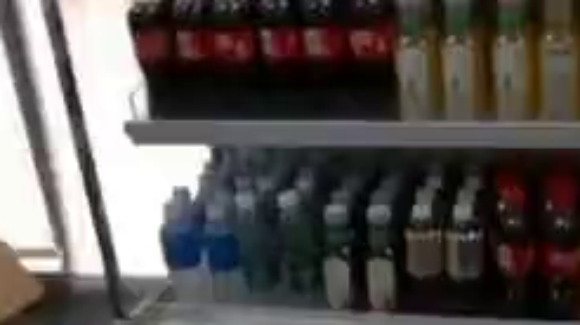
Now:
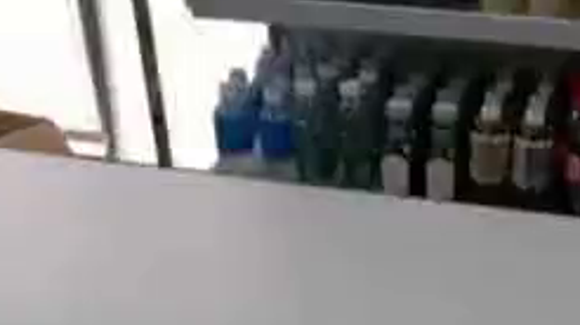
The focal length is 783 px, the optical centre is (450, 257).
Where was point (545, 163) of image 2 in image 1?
[477, 253]
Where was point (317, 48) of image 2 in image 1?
[256, 159]
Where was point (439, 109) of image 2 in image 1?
[373, 212]
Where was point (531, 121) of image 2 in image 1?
[460, 215]
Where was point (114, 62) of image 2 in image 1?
[64, 180]
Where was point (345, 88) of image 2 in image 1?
[283, 199]
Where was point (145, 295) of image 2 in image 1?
out of view
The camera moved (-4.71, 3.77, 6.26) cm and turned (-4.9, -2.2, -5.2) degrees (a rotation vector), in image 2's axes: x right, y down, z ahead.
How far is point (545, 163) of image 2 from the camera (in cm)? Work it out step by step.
In image 1: (477, 253)
Lens distortion: small
With the camera's turn undone = (477, 253) rotated by (4.9, 2.2, 5.2) degrees = (511, 190)
Shift in x = 511 − 545 = -34 px
Pixels from centre = 511 − 450 = 61 px
Depth = (focal length × move right − pixels from centre × move ahead) / shift = (783 × (-4.71) − 61 × 6.26) / (-34) = (-3687.93 − 381.86) / (-34) = -4069.79 / (-34) = 119.7 cm
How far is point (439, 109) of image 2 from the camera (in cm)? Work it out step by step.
In image 1: (373, 212)
Lens distortion: small
With the camera's turn undone = (373, 212) rotated by (4.9, 2.2, 5.2) degrees = (410, 139)
Shift in y = 139 − 109 = 30 px
Pixels from centre = 139 − 257 = -118 px
Depth = (focal length × move down − pixels from centre × move ahead) / shift = (783 × 3.77 − (-118) × 6.26) / 30 = (2951.91 − (-738.68)) / 30 = 3690.59 / 30 = 123.0 cm
